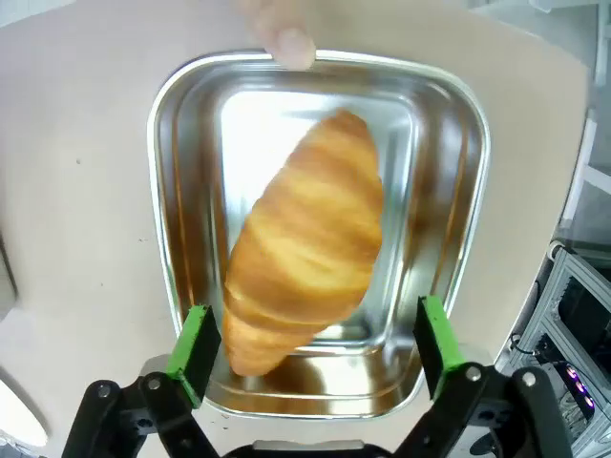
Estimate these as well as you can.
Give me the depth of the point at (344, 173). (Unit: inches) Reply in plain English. From the viewpoint of this photo, the point at (344, 173) is 5.7 in away.
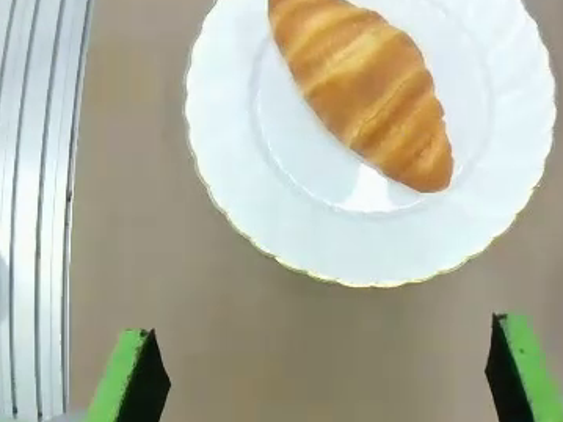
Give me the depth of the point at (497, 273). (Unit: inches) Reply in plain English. From the viewpoint of this photo, the point at (497, 273) is 12.1 in away.
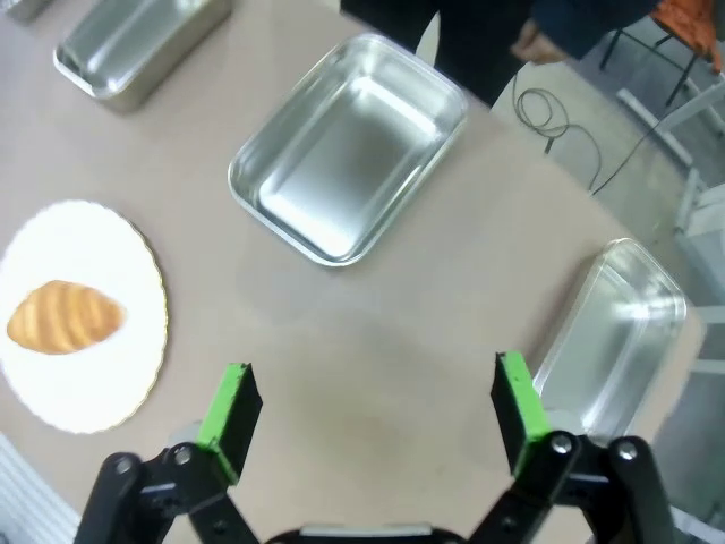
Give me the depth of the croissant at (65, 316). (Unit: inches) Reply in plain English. From the viewpoint of this photo, the croissant at (65, 316) is 11.3 in away.
